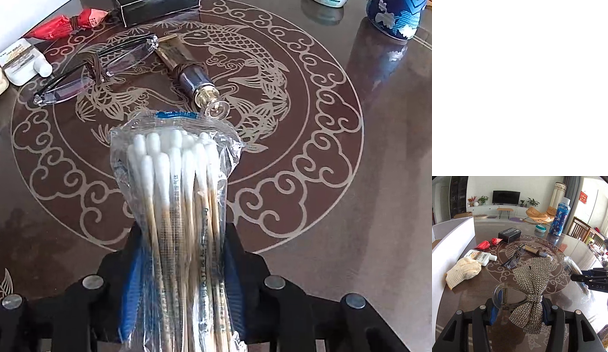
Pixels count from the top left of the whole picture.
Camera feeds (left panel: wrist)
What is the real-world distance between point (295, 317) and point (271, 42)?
0.28 metres

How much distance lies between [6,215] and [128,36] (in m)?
0.23

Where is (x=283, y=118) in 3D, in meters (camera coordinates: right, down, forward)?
(0.059, -0.048, 0.225)

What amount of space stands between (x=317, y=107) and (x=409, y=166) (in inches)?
4.20

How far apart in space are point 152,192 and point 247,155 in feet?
0.38

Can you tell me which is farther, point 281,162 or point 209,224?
point 281,162

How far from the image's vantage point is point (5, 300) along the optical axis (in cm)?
5.9

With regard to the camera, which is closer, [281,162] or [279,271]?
[279,271]

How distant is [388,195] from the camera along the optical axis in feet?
0.64

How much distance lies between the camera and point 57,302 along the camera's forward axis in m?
0.07

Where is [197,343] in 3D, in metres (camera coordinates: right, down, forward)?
(-0.006, 0.068, 0.096)

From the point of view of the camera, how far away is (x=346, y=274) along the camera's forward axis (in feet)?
0.55

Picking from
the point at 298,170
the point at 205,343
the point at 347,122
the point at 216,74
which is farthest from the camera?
the point at 216,74

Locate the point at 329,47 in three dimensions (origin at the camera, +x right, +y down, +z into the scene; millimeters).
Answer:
(139, -148, 277)

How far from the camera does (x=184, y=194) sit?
10.8cm

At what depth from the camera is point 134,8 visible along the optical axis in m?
0.26

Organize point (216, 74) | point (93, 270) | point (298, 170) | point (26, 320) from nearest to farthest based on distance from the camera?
point (26, 320) → point (93, 270) → point (298, 170) → point (216, 74)

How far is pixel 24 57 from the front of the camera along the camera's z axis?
24.4cm

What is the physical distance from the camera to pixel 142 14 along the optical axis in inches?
10.87

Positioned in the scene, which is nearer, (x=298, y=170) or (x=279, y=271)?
(x=279, y=271)

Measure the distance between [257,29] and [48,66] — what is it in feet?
0.80

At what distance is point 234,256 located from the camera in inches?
3.84

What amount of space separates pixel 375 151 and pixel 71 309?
245mm
